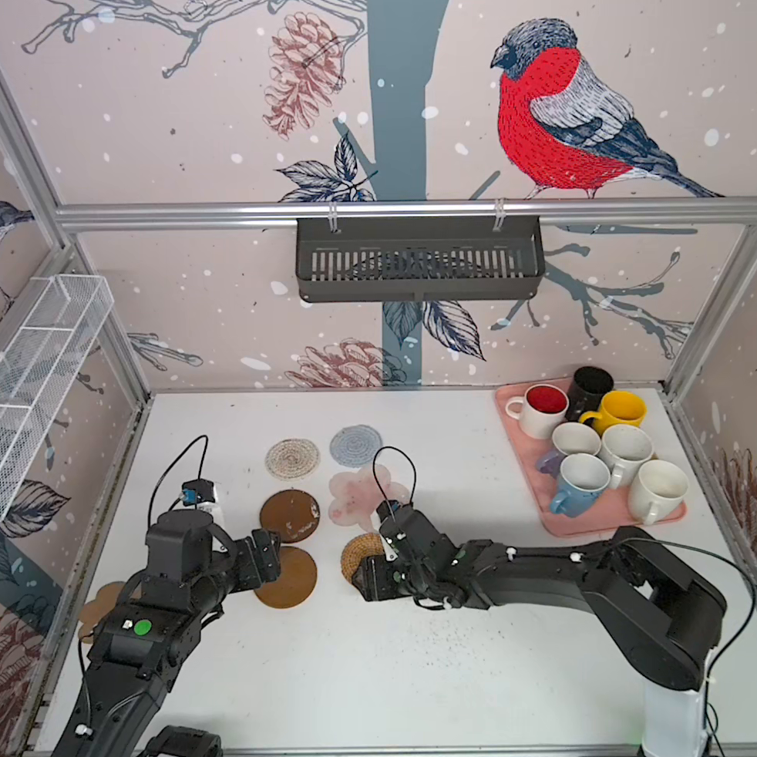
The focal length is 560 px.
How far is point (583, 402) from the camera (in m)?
1.101
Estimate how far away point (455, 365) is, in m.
1.237
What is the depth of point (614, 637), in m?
0.525
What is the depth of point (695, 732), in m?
0.591
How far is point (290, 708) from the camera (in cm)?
84.1
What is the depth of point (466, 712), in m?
0.824
